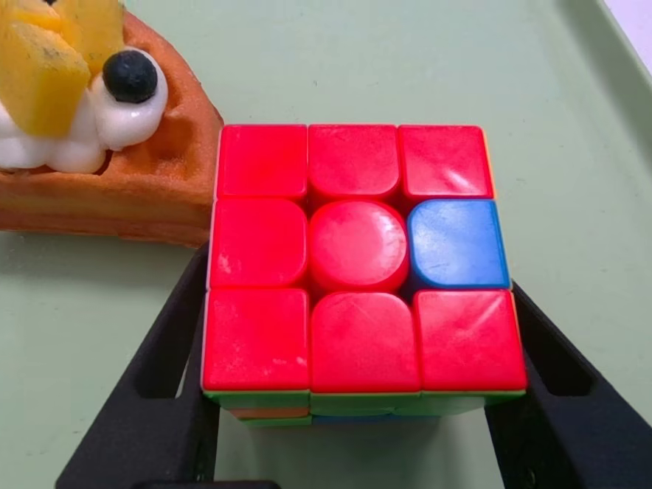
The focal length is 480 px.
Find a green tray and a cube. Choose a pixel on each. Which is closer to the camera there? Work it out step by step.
Green tray: at (19, 368), depth ≈ 14.3 cm
Cube: at (360, 265), depth ≈ 9.2 cm
Comparison: 9.2 < 14.3
Closer: cube
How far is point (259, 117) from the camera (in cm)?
17.7
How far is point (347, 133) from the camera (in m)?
0.103
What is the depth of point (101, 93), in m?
0.120
